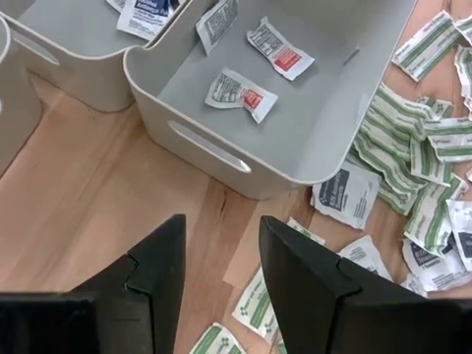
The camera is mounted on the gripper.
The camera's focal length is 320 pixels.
To push the green strip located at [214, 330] closer to the narrow green-white packet located at [463, 139], which way in the camera image should the gripper shove it, left or right?
[A] left
[B] right
B
Of the two ends of the x-interval covering the narrow green-white packet located at [463, 139] and the green strip, which, left or right, is set by the narrow green-white packet located at [463, 139]?
[A] left
[B] right
B
